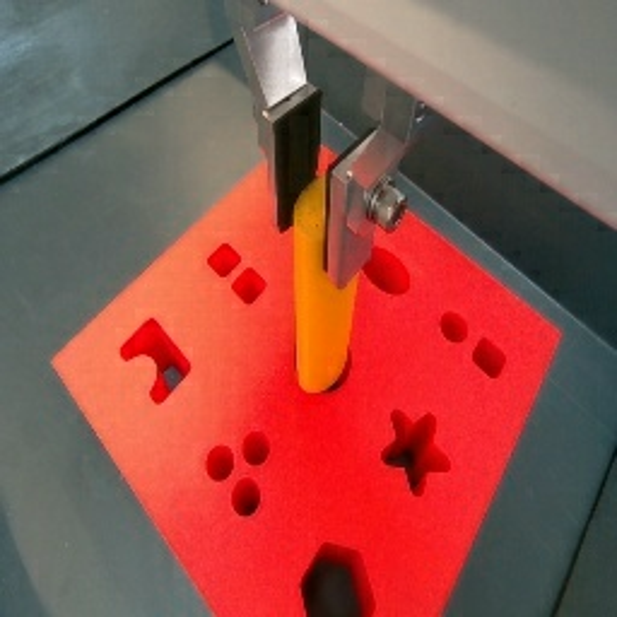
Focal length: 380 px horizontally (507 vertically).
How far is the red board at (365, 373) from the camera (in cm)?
21.2
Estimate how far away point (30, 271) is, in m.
0.314
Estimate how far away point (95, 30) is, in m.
0.389
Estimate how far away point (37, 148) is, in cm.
36.5
